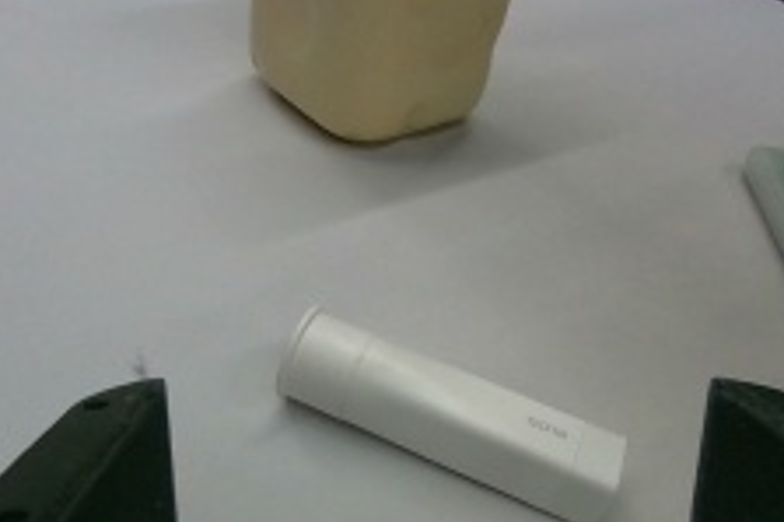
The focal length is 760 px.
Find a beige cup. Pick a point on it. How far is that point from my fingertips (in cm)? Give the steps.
Where the fingertips would meet: at (438, 422), depth ~ 11.4 cm
Beige cup: at (376, 22), depth ~ 26.5 cm
Ahead = object depth - fingertip depth = 26.5 - 11.4 = 15.1 cm
Right of the fingertips ~ -0.9 cm
Down from the fingertips ~ -13.0 cm
Straight-line distance = sqrt(ahead**2 + right**2 + down**2) = sqrt(15.1**2 + (-0.9)**2 + (-13.0)**2) = 19.9 cm
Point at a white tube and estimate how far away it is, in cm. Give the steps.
Pixel: (512, 443)
Opposite edges: (287, 351), (617, 488)
Span in the image = sqrt((617 - 287)**2 + (488 - 351)**2) = 357 px
Actual span ~ 8.8 cm
Depth = focal length * actual span / span in the image = 760 * 8.8 / 357 = 18.7 cm
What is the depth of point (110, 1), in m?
0.375
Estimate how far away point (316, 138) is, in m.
0.312
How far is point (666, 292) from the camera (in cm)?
27.5
